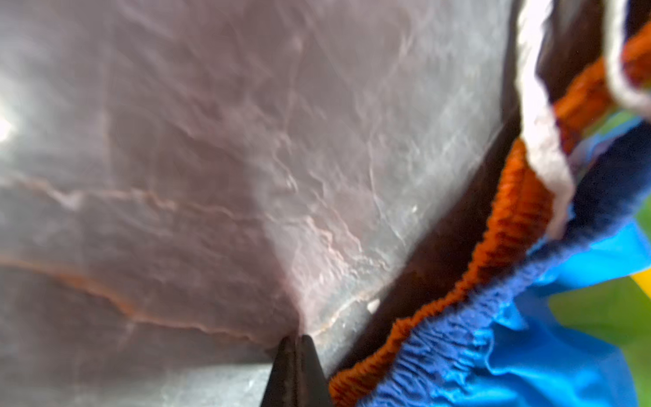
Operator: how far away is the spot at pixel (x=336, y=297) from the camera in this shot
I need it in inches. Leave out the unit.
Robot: 3.9
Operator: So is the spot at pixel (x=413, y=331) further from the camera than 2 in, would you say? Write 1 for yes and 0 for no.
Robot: 1
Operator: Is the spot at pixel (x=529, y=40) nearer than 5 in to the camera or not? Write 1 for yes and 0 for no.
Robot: 1
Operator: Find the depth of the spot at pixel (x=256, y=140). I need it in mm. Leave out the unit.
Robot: 59
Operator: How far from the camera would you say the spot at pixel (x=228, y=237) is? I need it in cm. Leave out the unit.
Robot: 6.7
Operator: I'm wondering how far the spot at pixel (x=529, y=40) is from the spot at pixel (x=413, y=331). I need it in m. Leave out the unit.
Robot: 0.091
